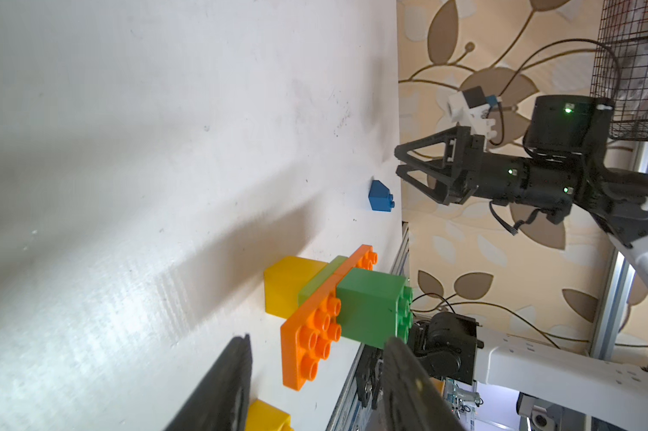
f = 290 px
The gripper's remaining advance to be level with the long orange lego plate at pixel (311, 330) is 1.5 in.
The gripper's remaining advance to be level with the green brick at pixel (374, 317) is 2.2 in.
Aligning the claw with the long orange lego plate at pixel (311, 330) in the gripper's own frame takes 0.1 in left and 1.5 in down.
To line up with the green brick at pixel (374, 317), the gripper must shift right.
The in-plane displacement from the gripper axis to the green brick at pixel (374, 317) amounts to 1.3 in right and 2.0 in down.
